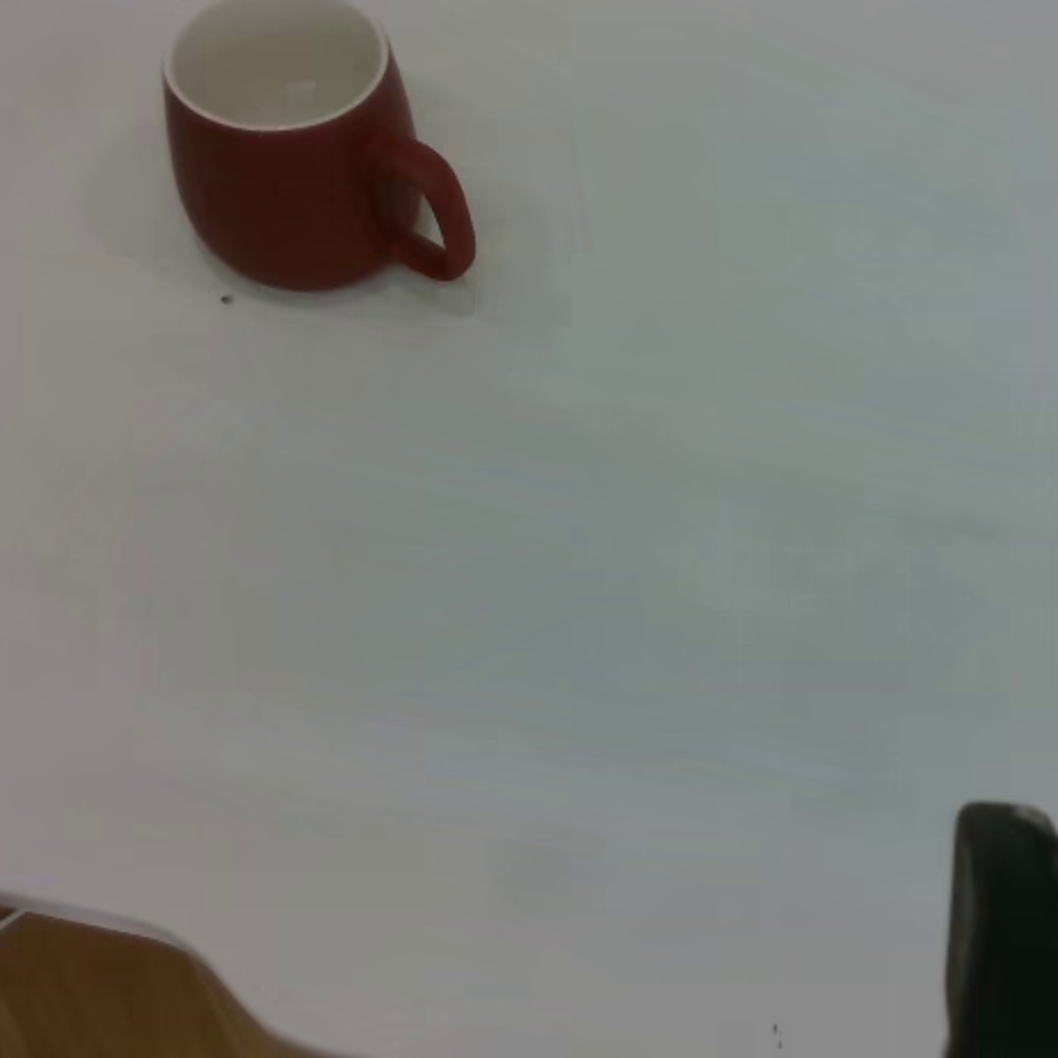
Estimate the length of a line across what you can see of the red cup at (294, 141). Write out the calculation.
Real size ≈ 9.1 cm
Edge pixels: (171, 155), (414, 128)
Size in pixels = sqrt((414 - 171)^2 + (155 - 128)^2) = 244 px
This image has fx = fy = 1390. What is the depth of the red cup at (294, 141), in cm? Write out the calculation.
Depth = focal length * real size / size in pixels = 1390 * 9.1 / 244 = 51.8 cm
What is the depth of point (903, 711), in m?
0.51
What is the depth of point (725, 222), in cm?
62.3
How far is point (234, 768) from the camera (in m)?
0.48
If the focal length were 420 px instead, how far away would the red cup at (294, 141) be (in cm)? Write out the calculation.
Depth = focal length * real size / size in pixels = 420 * 9.1 / 244 = 15.7 cm
